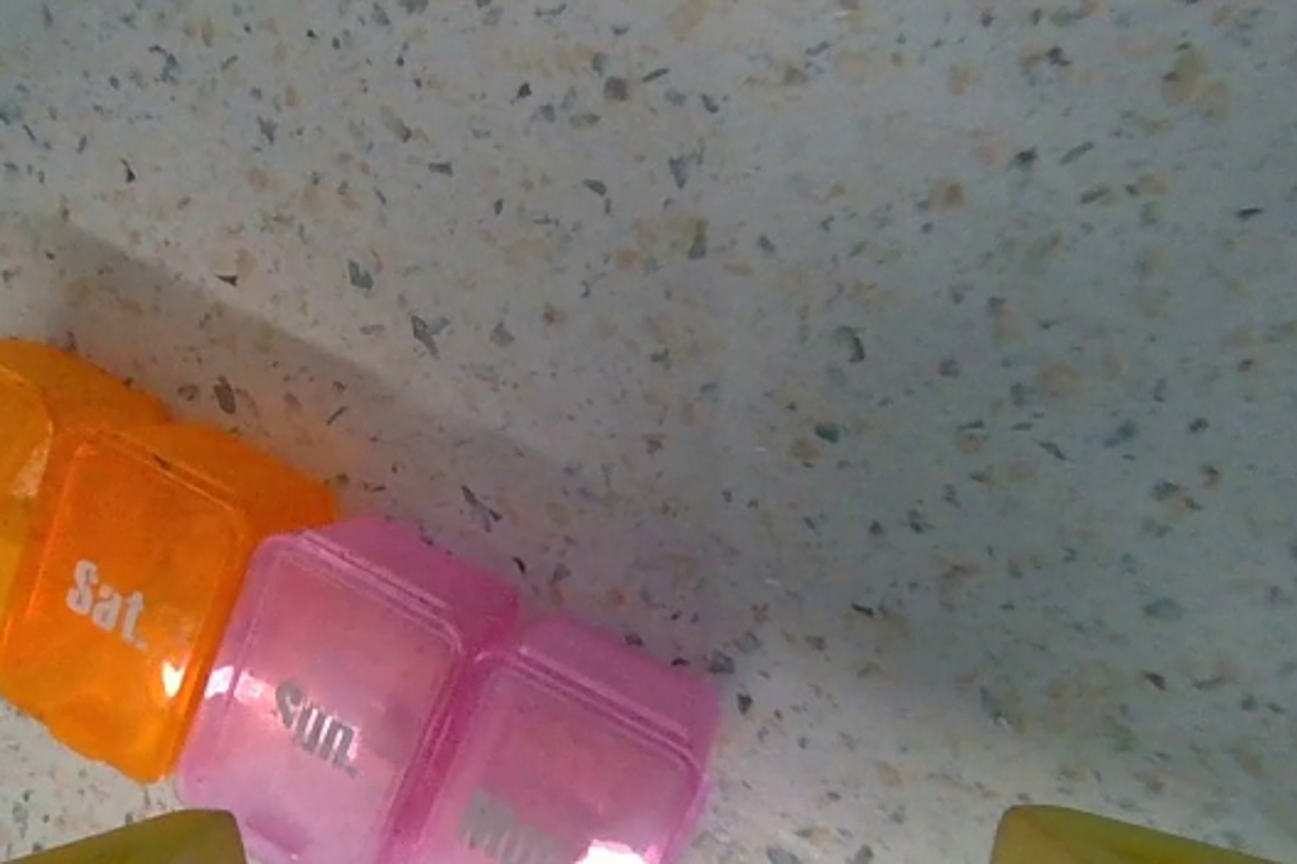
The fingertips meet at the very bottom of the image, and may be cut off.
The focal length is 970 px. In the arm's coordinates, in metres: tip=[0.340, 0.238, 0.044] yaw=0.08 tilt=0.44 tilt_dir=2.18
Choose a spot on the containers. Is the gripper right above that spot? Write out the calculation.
Containers: at (537, 823)
Where the gripper would land: (635, 819)
Offset right in the image ≈ -0.011 m
Offset up in the image ≈ -0.002 m
Image right, in the arm's axes = (cos(yaw), sin(yaw)) = (cos(0.08), sin(0.08)) = (0.997, 0.080)
Image up, in the arm's axes = (-sin(yaw), cos(yaw)) = (-0.080, 0.997)
Move = offset right × image right + offset up × image up = -0.011 × (0.997, 0.080) + (-0.002) × (-0.080, 0.997) = (-0.011, -0.003) m
New position = tip + move = (0.340, 0.238) + (-0.011, -0.003) = (0.329, 0.235) m
Length of the move = √((-0.011)² + (-0.003)²) = 0.011 m
Lined up (within 0.02 m)? 0.011 < 0.02, so yes
